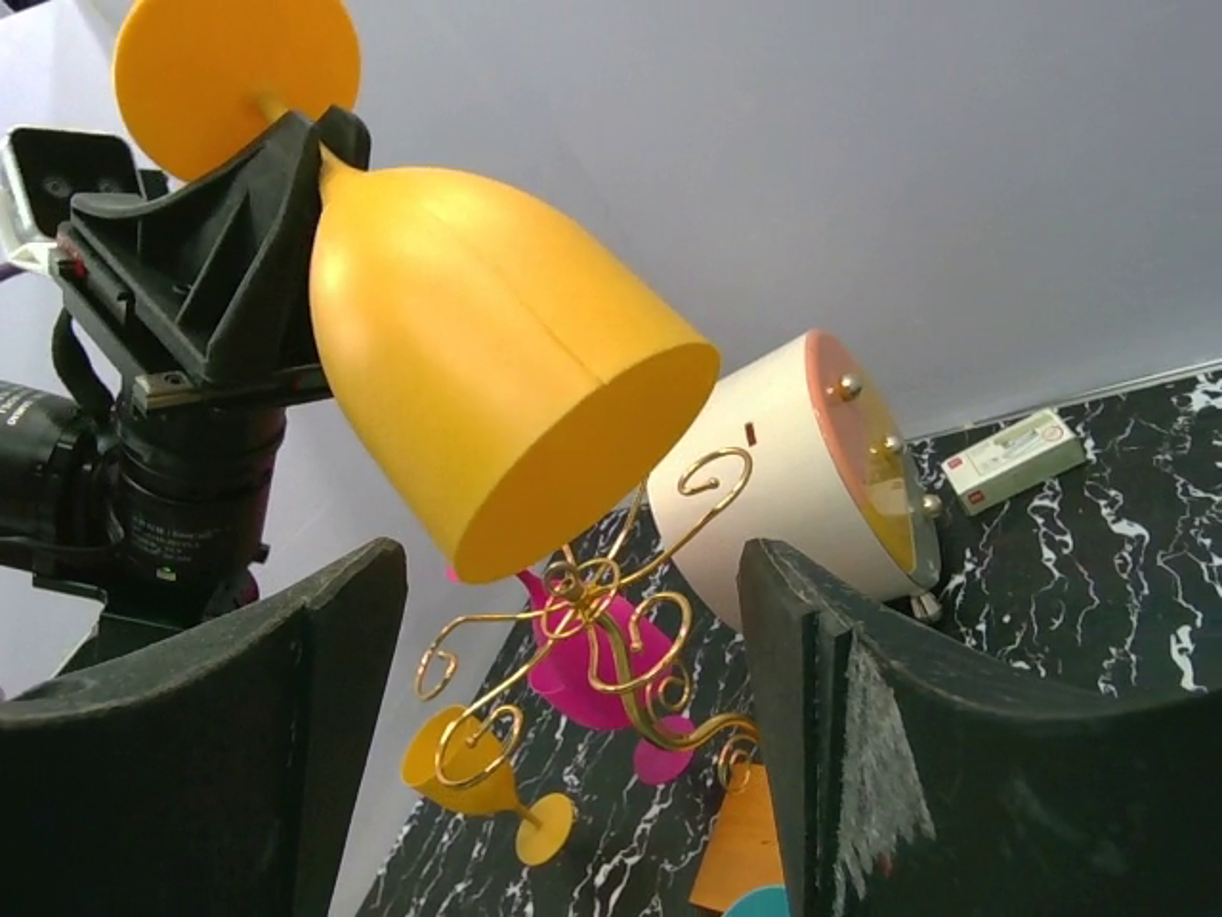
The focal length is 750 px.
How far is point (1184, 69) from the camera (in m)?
0.56
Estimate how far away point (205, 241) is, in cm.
23.8
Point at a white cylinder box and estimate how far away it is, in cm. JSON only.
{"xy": [802, 478], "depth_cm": 56.9}
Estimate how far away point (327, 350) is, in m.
0.17
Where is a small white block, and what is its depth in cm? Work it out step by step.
Position in the image: (1022, 459)
Opposite edges: (1000, 432), (1028, 488)
Apparent span = sqrt((1028 - 1000)^2 + (488 - 432)^2) = 63 px
Real span: about 5.9 cm
Depth = focal length * real span / apparent span = 750 * 5.9 / 63 = 70.2 cm
